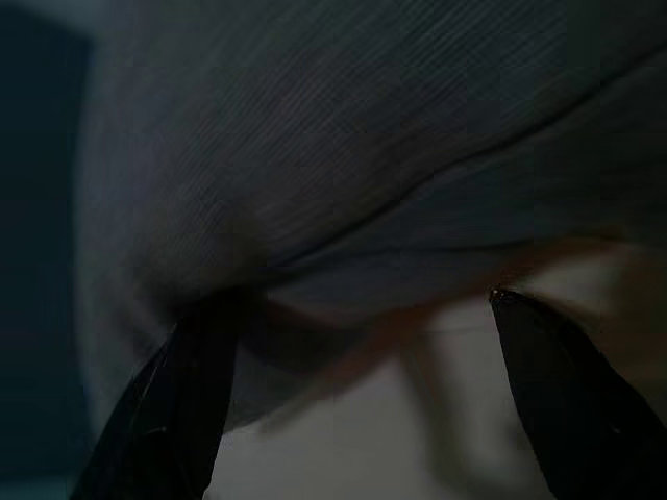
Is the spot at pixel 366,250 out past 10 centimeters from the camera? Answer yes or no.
No
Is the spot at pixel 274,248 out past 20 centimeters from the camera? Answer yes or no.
No
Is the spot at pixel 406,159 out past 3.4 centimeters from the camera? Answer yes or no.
Yes
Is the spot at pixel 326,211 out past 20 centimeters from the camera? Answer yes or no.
No
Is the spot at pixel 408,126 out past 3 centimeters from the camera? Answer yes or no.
Yes
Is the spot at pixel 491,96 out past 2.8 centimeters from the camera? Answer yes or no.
Yes
